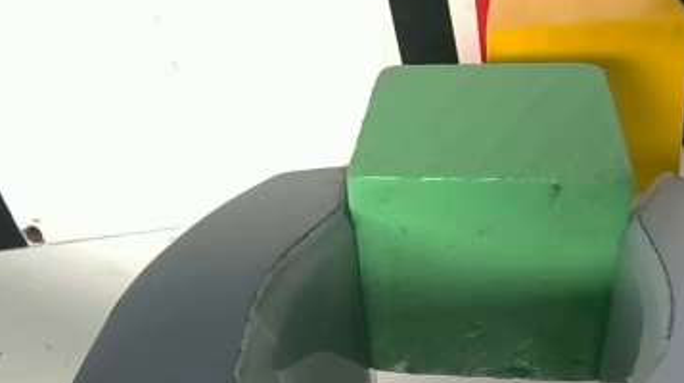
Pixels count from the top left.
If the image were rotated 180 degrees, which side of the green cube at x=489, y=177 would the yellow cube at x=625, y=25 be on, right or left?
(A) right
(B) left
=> B
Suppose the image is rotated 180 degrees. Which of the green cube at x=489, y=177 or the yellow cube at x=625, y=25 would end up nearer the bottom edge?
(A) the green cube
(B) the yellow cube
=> B
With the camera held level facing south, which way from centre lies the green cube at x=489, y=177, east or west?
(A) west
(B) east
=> A
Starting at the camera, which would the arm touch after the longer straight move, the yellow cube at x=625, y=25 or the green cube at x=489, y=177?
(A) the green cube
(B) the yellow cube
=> B
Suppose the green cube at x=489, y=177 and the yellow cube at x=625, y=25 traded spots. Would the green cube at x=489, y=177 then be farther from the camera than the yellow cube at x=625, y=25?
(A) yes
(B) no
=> A
